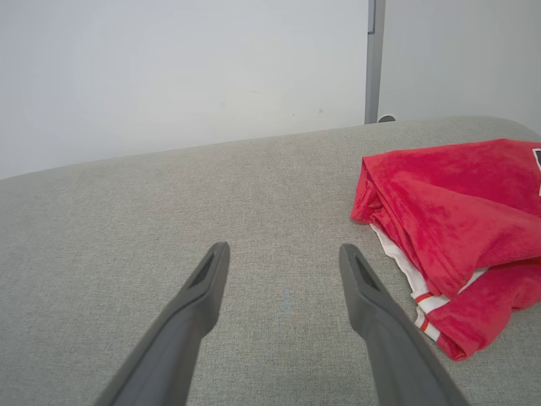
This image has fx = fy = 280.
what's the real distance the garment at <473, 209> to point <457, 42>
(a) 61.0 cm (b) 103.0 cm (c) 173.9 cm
(a)
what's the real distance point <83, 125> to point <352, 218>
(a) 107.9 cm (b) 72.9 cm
(b)
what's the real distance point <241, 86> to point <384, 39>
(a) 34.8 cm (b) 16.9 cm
(a)
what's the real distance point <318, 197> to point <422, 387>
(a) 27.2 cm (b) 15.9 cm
(a)
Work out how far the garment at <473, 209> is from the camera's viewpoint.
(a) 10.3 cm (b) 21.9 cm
(b)
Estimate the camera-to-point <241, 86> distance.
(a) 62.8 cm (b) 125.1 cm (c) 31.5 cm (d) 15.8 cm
(a)
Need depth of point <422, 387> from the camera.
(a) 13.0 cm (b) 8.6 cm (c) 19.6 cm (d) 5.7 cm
(d)
